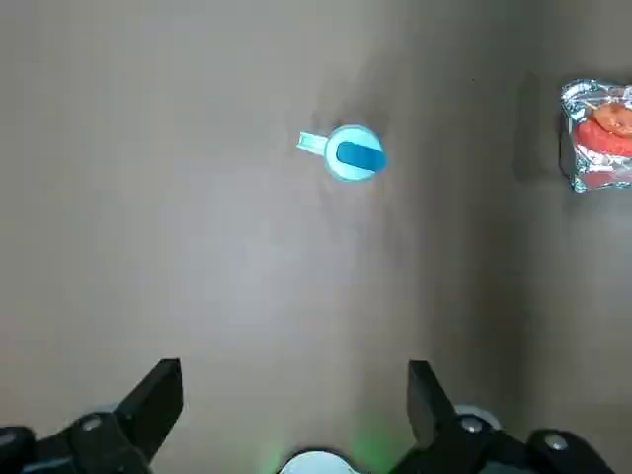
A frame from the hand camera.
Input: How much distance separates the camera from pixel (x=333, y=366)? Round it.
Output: around 68cm
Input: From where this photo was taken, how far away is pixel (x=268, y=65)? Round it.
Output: around 57cm
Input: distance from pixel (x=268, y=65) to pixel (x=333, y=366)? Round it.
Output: around 51cm
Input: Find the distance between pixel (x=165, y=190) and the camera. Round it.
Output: around 62cm
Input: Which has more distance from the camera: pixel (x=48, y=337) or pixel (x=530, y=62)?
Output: pixel (x=48, y=337)
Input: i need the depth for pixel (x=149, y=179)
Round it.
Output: around 62cm
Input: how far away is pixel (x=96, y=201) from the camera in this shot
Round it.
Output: around 63cm
